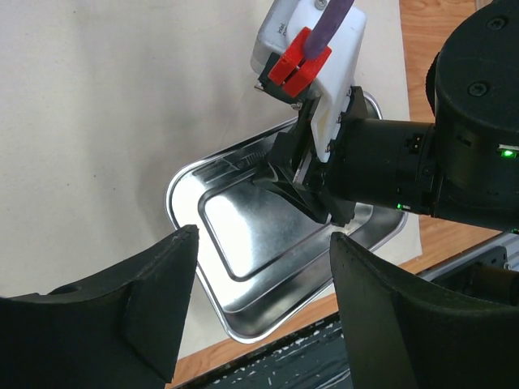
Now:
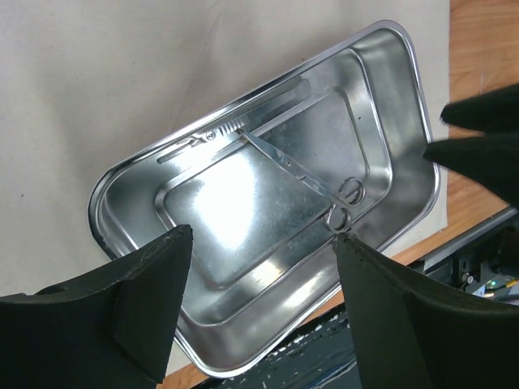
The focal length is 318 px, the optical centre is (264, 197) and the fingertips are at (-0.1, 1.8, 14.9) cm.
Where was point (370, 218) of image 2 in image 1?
[356, 236]
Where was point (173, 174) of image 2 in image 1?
[211, 186]
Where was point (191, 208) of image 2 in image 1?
[222, 214]
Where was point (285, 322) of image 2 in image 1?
[290, 307]
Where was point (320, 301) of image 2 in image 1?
[316, 293]
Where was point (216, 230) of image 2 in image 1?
[239, 233]
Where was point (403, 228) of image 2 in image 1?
[383, 239]
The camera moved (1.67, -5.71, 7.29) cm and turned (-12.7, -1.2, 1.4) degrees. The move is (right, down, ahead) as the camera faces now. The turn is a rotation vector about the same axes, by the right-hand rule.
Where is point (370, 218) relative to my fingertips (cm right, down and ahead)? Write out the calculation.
Same point in image 1: (356, 236)
Lens distortion: small
Corrected for the turn = (356, 236) rotated by (12.7, 1.2, -1.4) degrees = (363, 163)
Parallax in y = 163 - 218 = -55 px
Pixels from centre = 163 - 197 = -34 px
Depth = (focal length * move down - pixels from centre * move ahead) / parallax = (318 * (-5.71) - (-34) * 7.29) / (-55) = (-1815.78 - (-247.86)) / (-55) = -1567.92 / (-55) = 28.5 cm
Right of the camera = (x - centre x) * depth / focal length = (370 - 264) * 28.5 / 318 = 9.5 cm
Down from the camera = (y - centre y) * depth / focal length = (218 - 197) * 28.5 / 318 = 1.9 cm
From the fingertips = (right, down, depth) - fingertips = (9.5, 1.9, 28.5) - (-0.1, 1.8, 14.9) = (9.6, 0.1, 13.6) cm
If I closed now, would that point be between the fingertips? no
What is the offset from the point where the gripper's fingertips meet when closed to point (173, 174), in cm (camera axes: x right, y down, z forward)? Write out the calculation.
Same point in image 1: (211, 186)
Lens distortion: small
Corrected for the turn = (211, 186) rotated by (12.7, 1.2, -1.4) degrees = (215, 115)
Parallax in y = 115 - 174 = -59 px
Pixels from centre = 115 - 197 = -82 px
Depth = (focal length * move down - pixels from centre * move ahead) / parallax = (318 * (-5.71) - (-82) * 7.29) / (-59) = (-1815.78 - (-597.78)) / (-59) = -1218 / (-59) = 20.6 cm
Right of the camera = (x - centre x) * depth / focal length = (173 - 264) * 20.6 / 318 = -5.9 cm
Down from the camera = (y - centre y) * depth / focal length = (174 - 197) * 20.6 / 318 = -1.5 cm
From the fingertips = (right, down, depth) - fingertips = (-5.9, -1.5, 20.6) - (-0.1, 1.8, 14.9) = (-5.8, -3.3, 5.7) cm
If I closed now, would that point be between the fingertips? no
